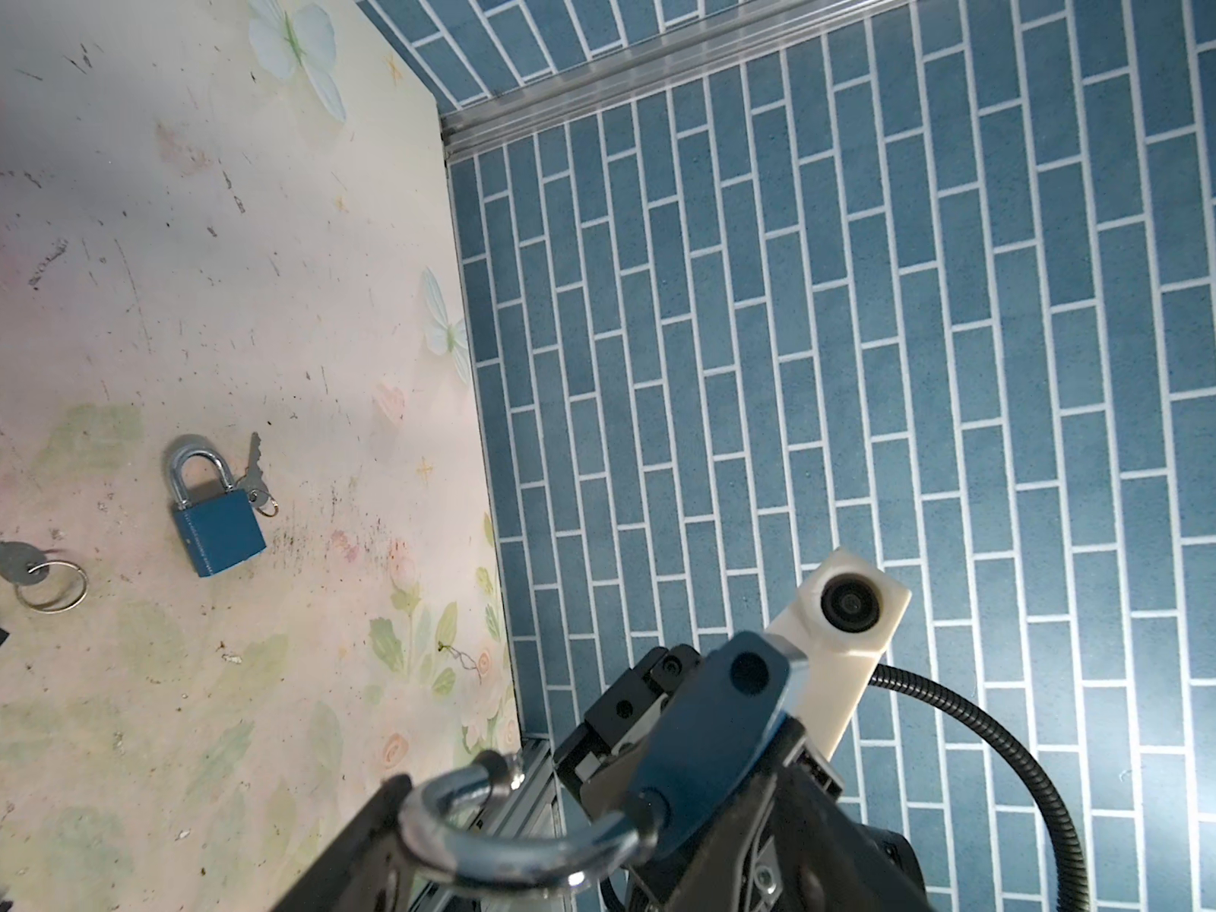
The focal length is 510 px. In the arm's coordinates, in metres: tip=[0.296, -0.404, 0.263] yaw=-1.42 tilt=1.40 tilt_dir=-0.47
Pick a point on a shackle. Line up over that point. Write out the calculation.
Shackle: at (516, 857)
Going straight down, the gripper lands at: (589, 795)
Error right in the picture ≈ -0.027 m
Error up in the picture ≈ -0.006 m
Picture right, in the arm's axes = (cos(yaw), sin(yaw)) = (cos(-1.42), sin(-1.42)) = (0.150, -0.989)
Picture up, in the arm's axes = (-sin(yaw), cos(yaw)) = (0.989, 0.150)
Move = error right * picture right + error up * picture up = -0.027 * (0.150, -0.989) + (-0.006) * (0.989, 0.150) = (-0.010, 0.026) m
Target = tip + move = (0.296, -0.404) + (-0.010, 0.026) = (0.286, -0.378) m
Length of the move = sqrt((-0.010)^2 + 0.026^2) = 0.028 m
Lined up to begin with (within 0.02 m)? 0.028 >= 0.02, so no
